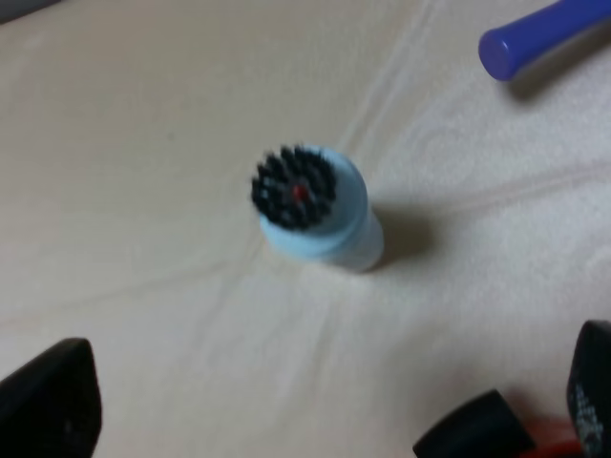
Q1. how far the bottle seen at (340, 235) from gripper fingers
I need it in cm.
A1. 7.6

